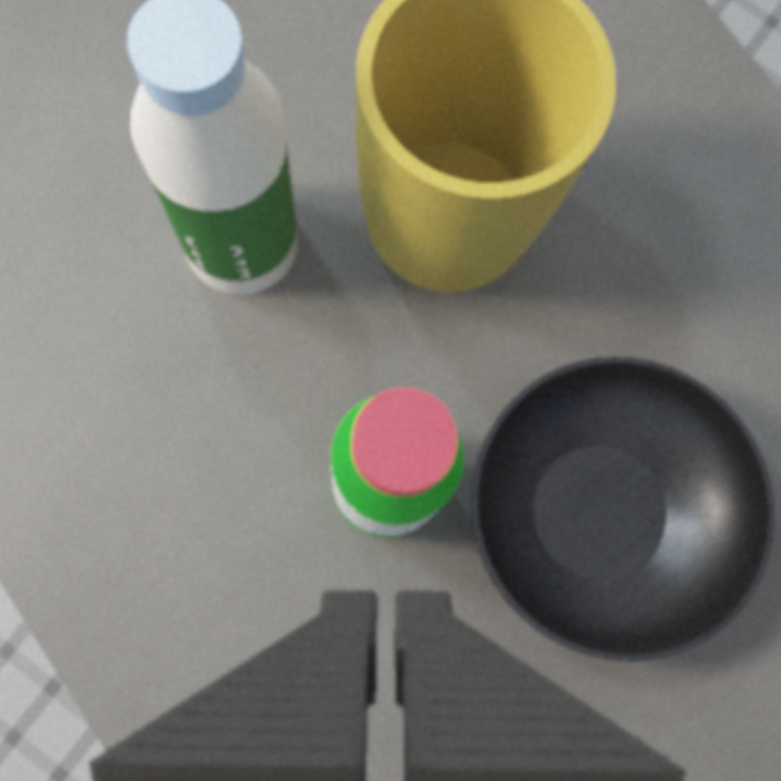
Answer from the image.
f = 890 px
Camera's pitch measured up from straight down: 13 deg
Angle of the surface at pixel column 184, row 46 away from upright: 90 deg
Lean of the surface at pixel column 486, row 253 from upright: 3 deg
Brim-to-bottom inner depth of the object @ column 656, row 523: 30mm
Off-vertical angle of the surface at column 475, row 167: 90 deg
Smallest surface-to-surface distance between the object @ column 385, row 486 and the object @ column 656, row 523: 9mm
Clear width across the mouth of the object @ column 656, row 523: 108mm
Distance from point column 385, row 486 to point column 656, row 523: 154mm
